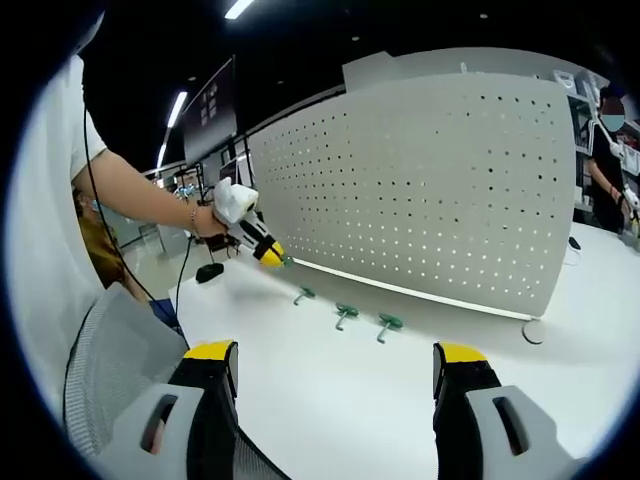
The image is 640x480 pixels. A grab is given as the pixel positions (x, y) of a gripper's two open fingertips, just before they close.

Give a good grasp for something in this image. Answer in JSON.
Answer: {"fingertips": [[335, 321], [355, 303]]}

